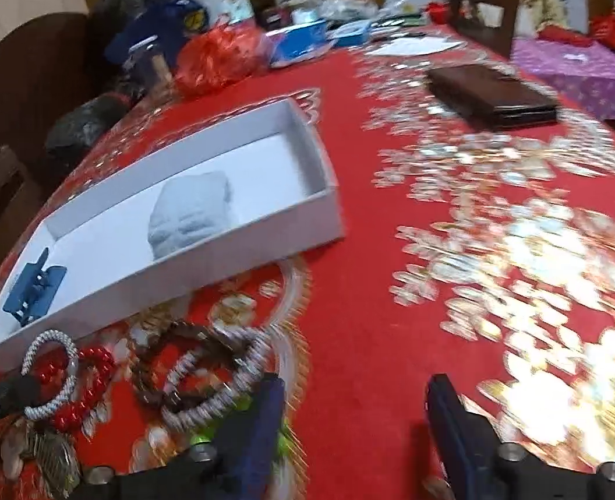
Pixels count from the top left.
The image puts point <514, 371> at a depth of 121 mm.
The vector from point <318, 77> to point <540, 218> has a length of 438 mm.
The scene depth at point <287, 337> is 169 mm.
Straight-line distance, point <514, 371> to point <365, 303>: 77 mm.
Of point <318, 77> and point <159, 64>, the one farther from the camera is point <159, 64>.
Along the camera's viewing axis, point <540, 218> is 179 mm out.
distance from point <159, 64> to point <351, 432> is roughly 914 mm
